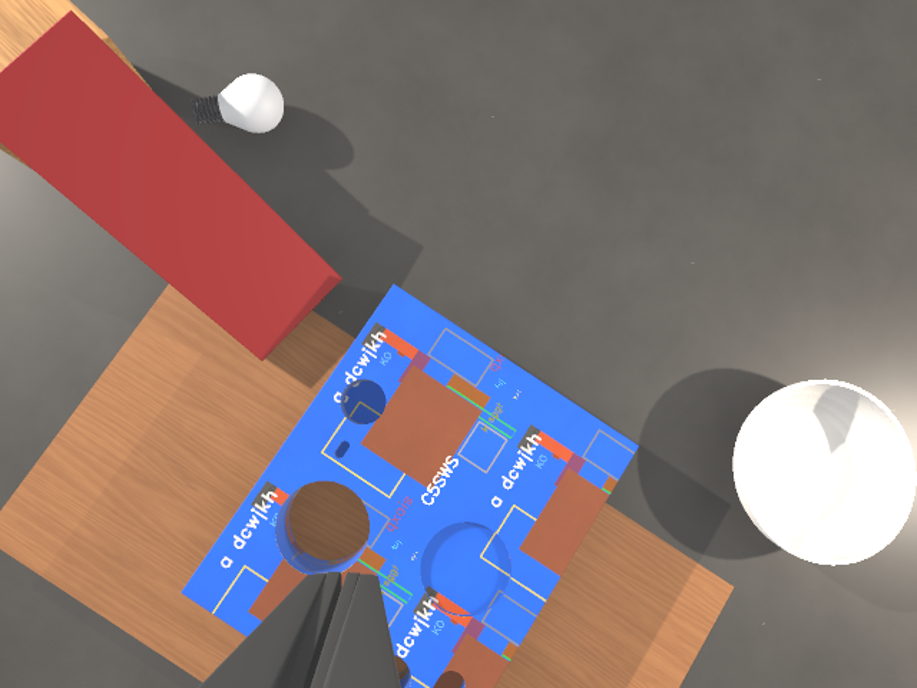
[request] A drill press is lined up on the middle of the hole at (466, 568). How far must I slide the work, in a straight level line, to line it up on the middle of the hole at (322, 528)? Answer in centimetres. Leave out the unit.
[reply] 8.6
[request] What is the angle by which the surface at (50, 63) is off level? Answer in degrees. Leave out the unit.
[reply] 28
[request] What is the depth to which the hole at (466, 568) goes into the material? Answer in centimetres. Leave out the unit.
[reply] 0.4
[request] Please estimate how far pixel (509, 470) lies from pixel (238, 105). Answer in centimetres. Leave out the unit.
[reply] 28.1
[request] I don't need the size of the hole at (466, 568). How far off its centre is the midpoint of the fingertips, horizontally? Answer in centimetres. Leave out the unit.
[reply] 7.2
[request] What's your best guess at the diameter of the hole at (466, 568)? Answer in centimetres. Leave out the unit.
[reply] 5.3
